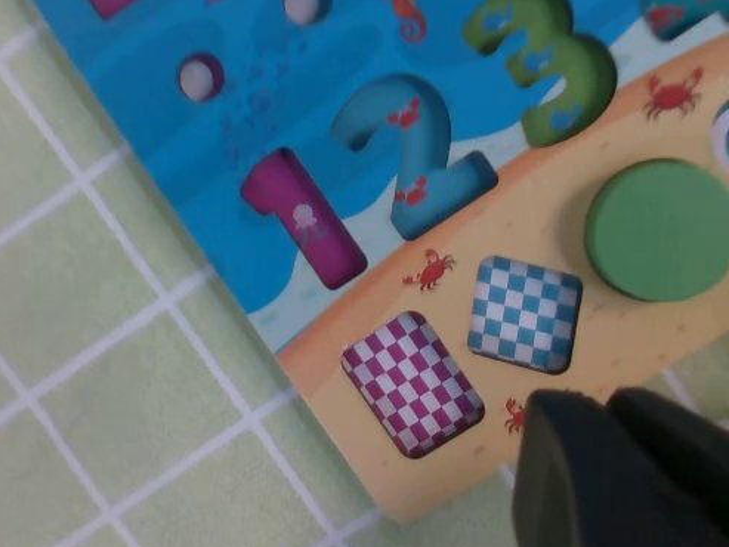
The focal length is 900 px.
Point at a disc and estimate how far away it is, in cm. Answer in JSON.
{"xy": [663, 231], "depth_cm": 21.8}
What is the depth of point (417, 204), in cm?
23.0
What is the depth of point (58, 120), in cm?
24.6
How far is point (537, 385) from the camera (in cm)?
22.9
